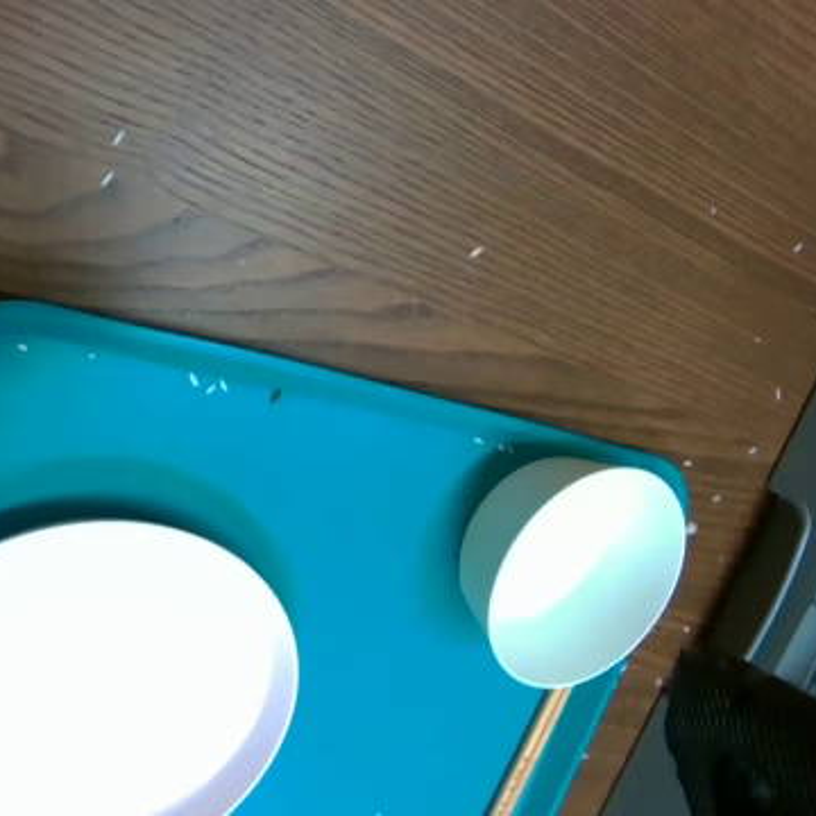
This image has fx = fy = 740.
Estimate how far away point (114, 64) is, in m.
0.252
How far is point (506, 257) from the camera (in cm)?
33.6
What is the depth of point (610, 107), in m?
0.332
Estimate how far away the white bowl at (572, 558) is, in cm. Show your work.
Real size ≈ 11.5 cm
Opposite edges: (552, 689), (586, 460)
Size in pixels = √((586 - 552)² + (689 - 460)²) = 232 px
Depth = focal length · real size / size in pixels = 740 · 11.5 / 232 = 36.7 cm
